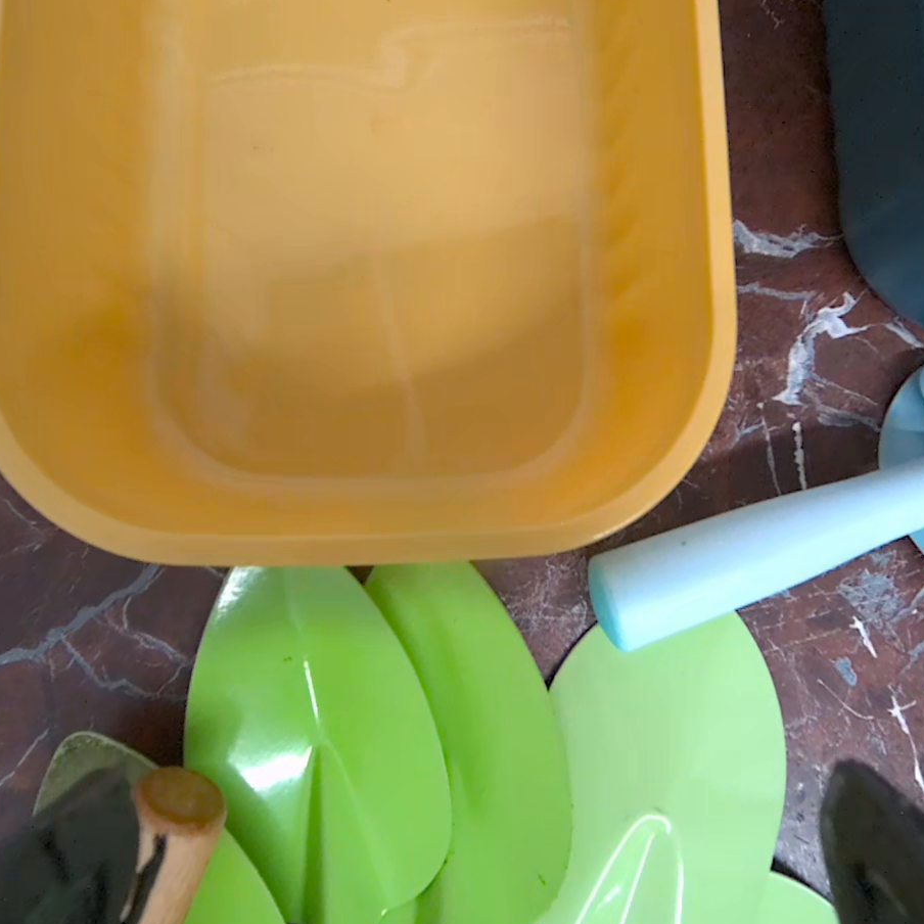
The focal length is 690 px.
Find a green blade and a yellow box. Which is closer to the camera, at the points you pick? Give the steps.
Green blade: pixel (312, 736), depth: about 18.8 cm
Yellow box: pixel (347, 246), depth: about 21.2 cm
Comparison: 18.8 < 21.2
Closer: green blade
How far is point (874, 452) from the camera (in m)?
0.22
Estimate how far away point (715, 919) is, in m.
0.19
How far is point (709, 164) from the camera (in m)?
0.16
